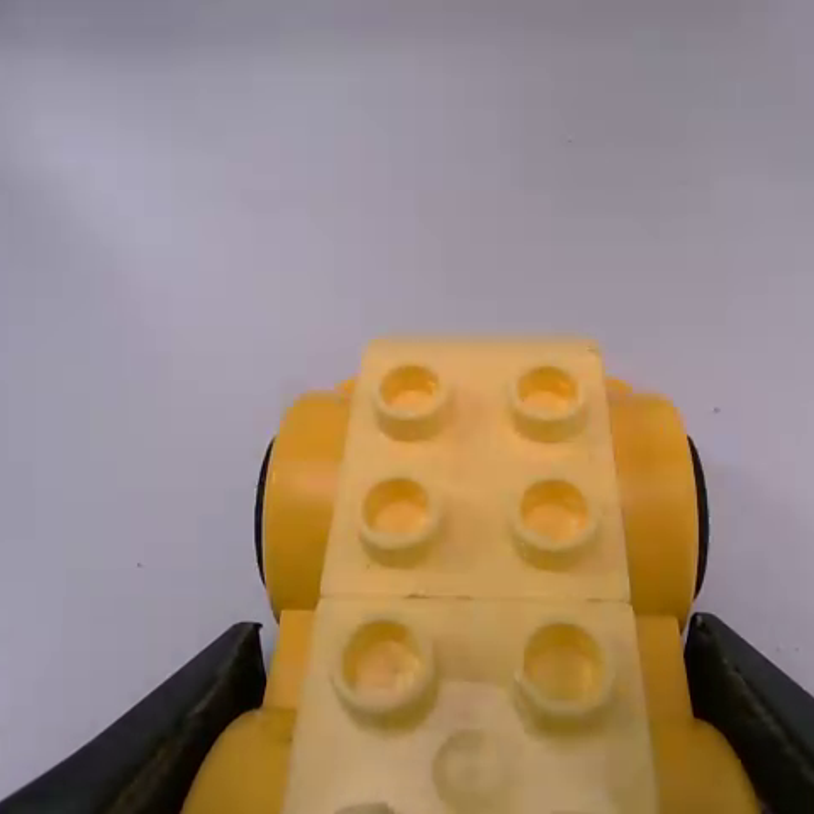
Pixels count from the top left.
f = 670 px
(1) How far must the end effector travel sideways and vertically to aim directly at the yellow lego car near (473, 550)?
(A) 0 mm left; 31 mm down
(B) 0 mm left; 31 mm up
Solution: B
